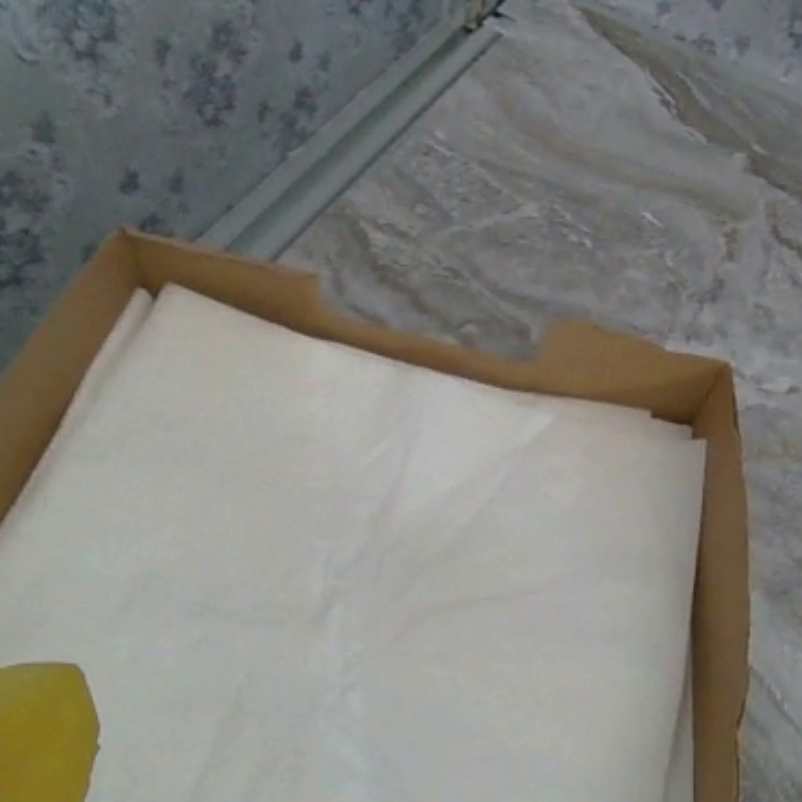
Along the tool axis, the brown cardboard box seen at [722, 586] sits beyond the tool tip by 136 millimetres.
The white paper sheets seen at [343, 610] lies ahead of the gripper tips, along the gripper axis, by 124 millimetres.
Aligning the TCP with the brown cardboard box seen at [722, 586] requires a shift to the right.
